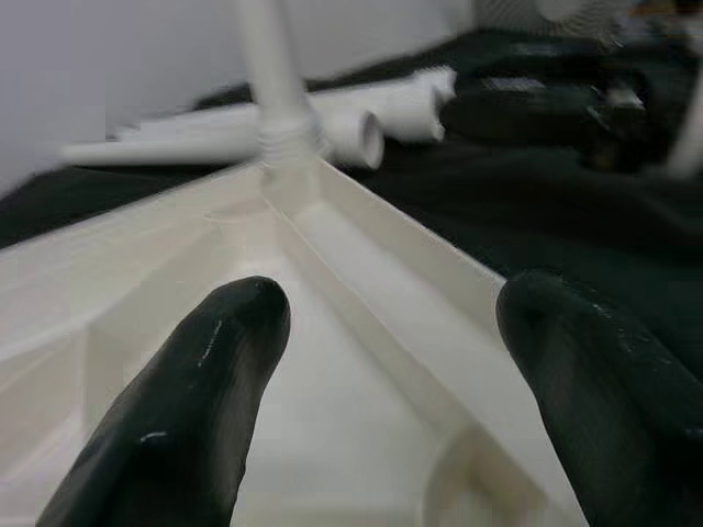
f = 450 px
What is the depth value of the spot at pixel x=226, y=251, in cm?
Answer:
28.4 centimetres
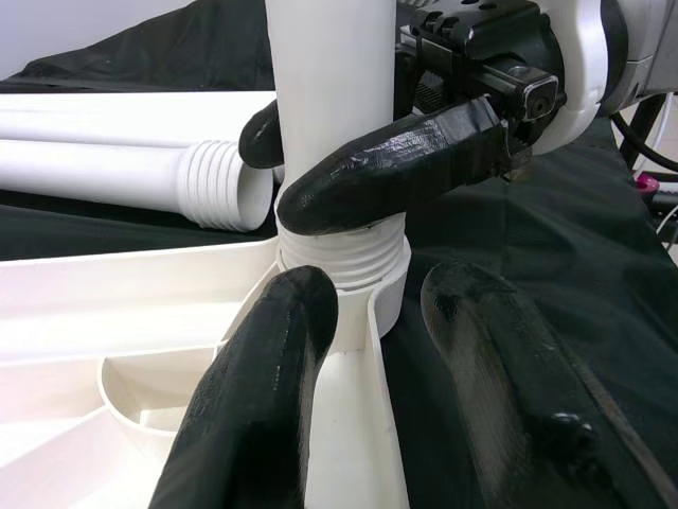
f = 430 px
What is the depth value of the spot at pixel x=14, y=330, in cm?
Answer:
18.1 centimetres
